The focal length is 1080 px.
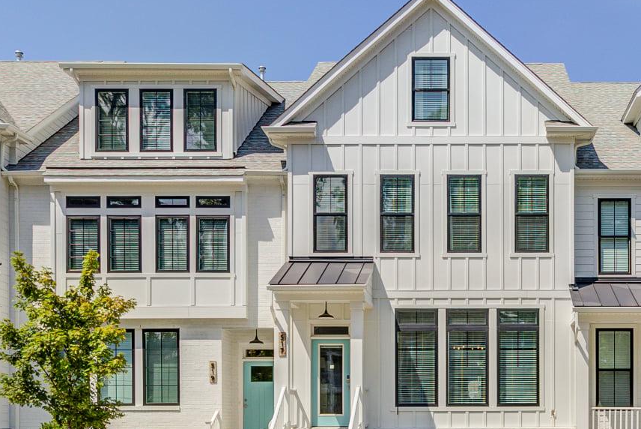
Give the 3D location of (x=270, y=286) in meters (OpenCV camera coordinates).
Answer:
(-1.01, 1.48, 22.71)

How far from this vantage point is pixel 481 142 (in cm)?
2413

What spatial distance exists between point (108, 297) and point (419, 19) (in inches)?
369

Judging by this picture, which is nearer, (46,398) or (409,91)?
(46,398)

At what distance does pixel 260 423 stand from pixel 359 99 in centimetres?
773

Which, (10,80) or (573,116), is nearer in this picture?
(573,116)

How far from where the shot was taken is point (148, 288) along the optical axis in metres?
25.1

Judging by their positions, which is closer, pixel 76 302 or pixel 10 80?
pixel 76 302

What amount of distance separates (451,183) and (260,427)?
710 cm

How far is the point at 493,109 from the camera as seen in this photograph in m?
24.2

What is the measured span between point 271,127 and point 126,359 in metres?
5.93

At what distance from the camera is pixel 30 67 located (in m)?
30.1

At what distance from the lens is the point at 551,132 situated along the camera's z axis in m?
23.8

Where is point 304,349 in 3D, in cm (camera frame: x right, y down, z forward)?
(-33, 297, 2432)

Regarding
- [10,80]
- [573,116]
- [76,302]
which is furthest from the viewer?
[10,80]

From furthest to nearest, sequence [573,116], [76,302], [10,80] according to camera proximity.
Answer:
[10,80], [573,116], [76,302]

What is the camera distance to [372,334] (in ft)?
79.0

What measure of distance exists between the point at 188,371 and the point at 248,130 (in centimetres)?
596

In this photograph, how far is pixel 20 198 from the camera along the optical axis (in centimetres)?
2590

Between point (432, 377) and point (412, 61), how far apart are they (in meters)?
7.07

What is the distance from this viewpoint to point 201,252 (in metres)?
25.1

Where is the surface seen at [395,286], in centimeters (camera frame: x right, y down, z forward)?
(167, 159, 2422)

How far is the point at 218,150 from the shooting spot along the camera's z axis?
2560 centimetres
